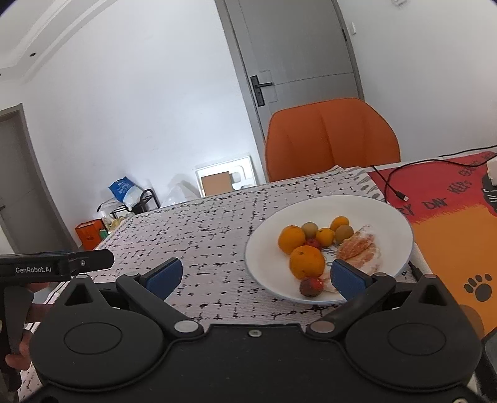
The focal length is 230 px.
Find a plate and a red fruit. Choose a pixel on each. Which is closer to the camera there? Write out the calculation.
Plate: pixel (266, 262), depth ~ 27.5 cm
Red fruit: pixel (311, 287), depth ~ 20.8 cm
Depths: 20.8 < 27.5
Closer to the camera: red fruit
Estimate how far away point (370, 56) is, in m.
1.079
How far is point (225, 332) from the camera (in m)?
0.055
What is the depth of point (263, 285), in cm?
21.6
